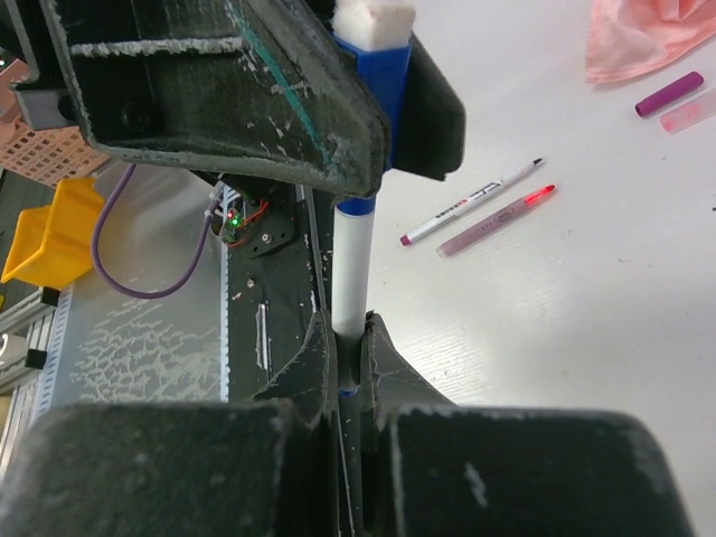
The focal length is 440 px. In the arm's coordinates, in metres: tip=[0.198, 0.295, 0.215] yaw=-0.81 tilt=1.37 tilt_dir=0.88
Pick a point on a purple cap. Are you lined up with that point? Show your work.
Purple cap: pixel (679, 88)
Spot straight below the gripper: (497, 401)
Error right in the picture ≈ 0.163 m
Error up in the picture ≈ 0.206 m
Picture right, in the arm's axes = (cos(yaw), sin(yaw)) = (cos(-0.81), sin(-0.81)) = (0.689, -0.724)
Picture up, in the arm's axes = (-sin(yaw), cos(yaw)) = (0.724, 0.689)
Move = error right * picture right + error up * picture up = 0.163 * (0.689, -0.724) + 0.206 * (0.724, 0.689) = (0.261, 0.024) m
Target = tip + move = (0.198, 0.295) + (0.261, 0.024) = (0.459, 0.319) m
Length of the move = sqrt(0.261^2 + 0.024^2) = 0.262 m
Lined up (within 0.02 m)? 0.262 >= 0.02, so no
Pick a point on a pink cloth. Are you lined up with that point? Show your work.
Pink cloth: pixel (638, 36)
Spot straight below the gripper: (497, 401)
Error right in the picture ≈ 0.148 m
Error up in the picture ≈ 0.253 m
Picture right, in the arm's axes = (cos(yaw), sin(yaw)) = (cos(-0.81), sin(-0.81)) = (0.689, -0.724)
Picture up, in the arm's axes = (-sin(yaw), cos(yaw)) = (0.724, 0.689)
Move = error right * picture right + error up * picture up = 0.148 * (0.689, -0.724) + 0.253 * (0.724, 0.689) = (0.285, 0.067) m
Target = tip + move = (0.198, 0.295) + (0.285, 0.067) = (0.483, 0.362) m
Length of the move = sqrt(0.285^2 + 0.067^2) = 0.293 m
Lined up (within 0.02 m)? 0.293 >= 0.02, so no
